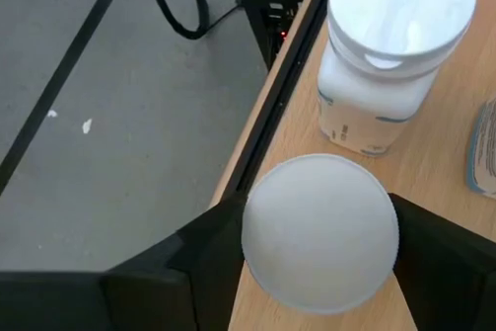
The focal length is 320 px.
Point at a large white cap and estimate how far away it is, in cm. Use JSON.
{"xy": [321, 232], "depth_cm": 8.9}
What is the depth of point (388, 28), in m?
0.083
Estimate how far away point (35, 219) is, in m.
1.176
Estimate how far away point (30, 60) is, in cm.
134.1
